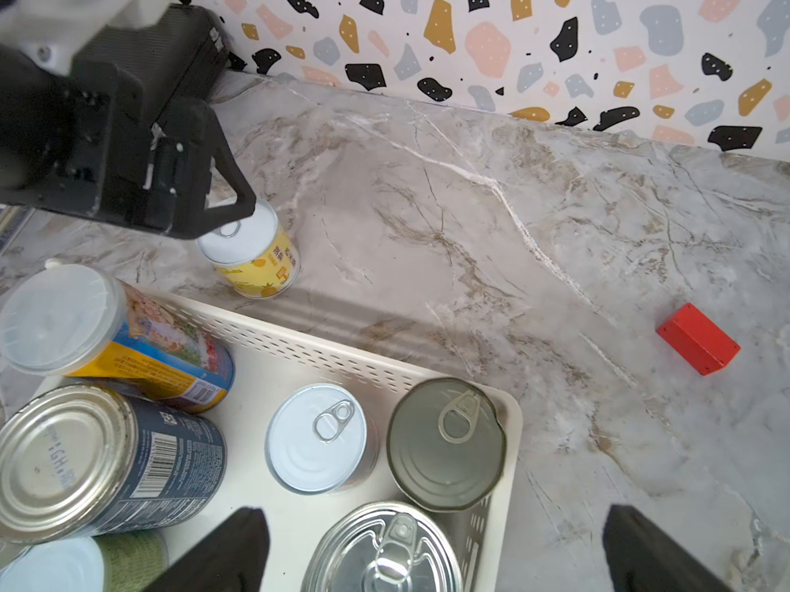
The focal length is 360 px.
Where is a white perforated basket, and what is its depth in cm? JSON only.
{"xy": [505, 446], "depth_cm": 22.1}
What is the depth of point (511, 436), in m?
0.25
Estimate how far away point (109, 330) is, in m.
0.21
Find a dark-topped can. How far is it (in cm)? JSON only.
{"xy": [446, 442], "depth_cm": 22.2}
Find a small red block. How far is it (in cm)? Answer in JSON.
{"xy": [698, 339], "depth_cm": 33.4}
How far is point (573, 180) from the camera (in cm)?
44.4
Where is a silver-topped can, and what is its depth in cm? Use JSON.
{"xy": [382, 574], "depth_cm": 19.5}
